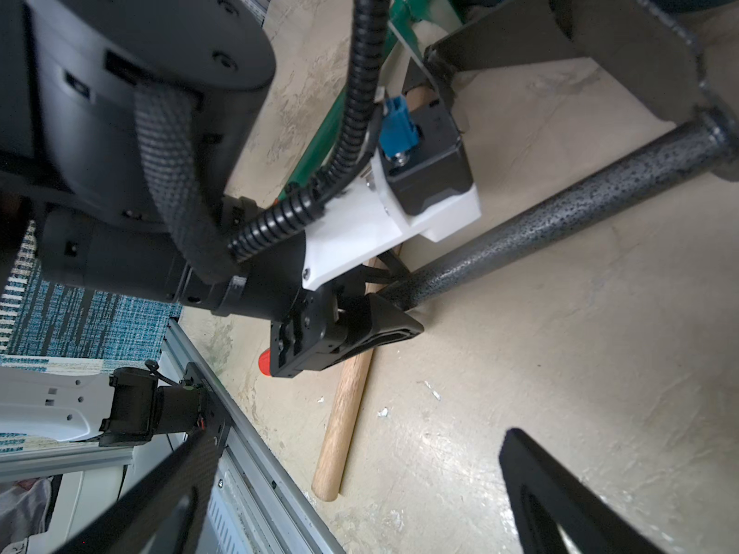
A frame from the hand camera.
the spot at x=108, y=262 depth (from camera)	121 millimeters.
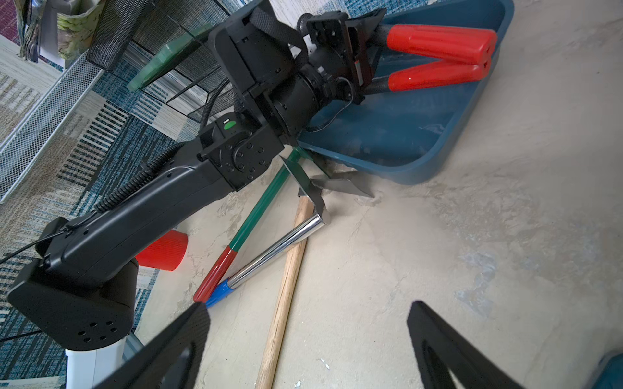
the spot at x=554, y=259 depth (from camera)	201 millimeters.
